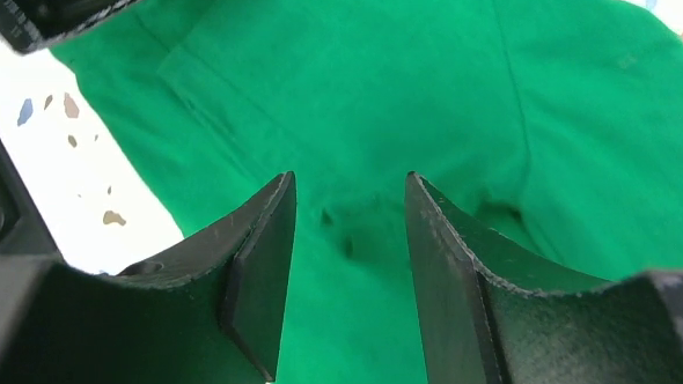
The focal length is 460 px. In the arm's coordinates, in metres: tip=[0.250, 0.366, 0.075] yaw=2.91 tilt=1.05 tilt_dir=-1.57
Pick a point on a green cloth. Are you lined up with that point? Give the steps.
Green cloth: pixel (398, 24)
Going straight down, the gripper lands at: (396, 187)
Error right in the image: about 0.004 m
Error up in the image: about 0.071 m
Image right, in the arm's axes = (cos(yaw), sin(yaw)) = (cos(2.91), sin(2.91)) = (-0.973, 0.230)
Image up, in the arm's axes = (-sin(yaw), cos(yaw)) = (-0.230, -0.973)
Move = error right * image right + error up * image up = 0.004 * (-0.973, 0.230) + 0.071 * (-0.230, -0.973) = (-0.020, -0.068) m
Target = tip + move = (0.250, 0.366) + (-0.020, -0.068) = (0.230, 0.298) m
Length of the move = sqrt((-0.020)^2 + (-0.068)^2) = 0.071 m
Lined up (within 0.02 m)? 0.071 >= 0.02, so no
